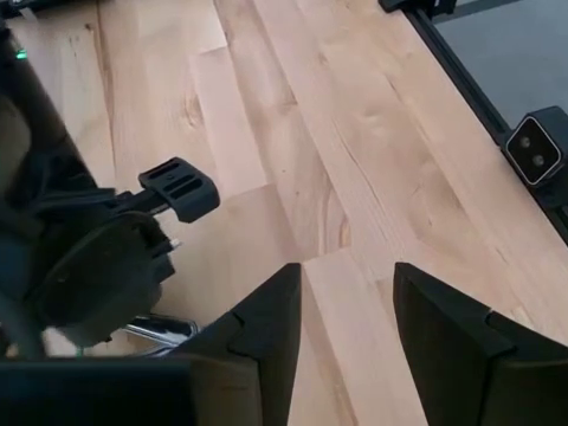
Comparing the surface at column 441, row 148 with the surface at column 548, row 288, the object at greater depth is the surface at column 441, row 148.
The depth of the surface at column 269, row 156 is 35.5 centimeters.
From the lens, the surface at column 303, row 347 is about 27.4 centimeters away.
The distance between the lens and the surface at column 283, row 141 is 36.1 centimeters.
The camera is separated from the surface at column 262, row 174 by 34.7 centimeters.
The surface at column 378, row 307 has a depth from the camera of 27.9 centimeters.
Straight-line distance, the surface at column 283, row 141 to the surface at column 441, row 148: 14.4 centimeters.
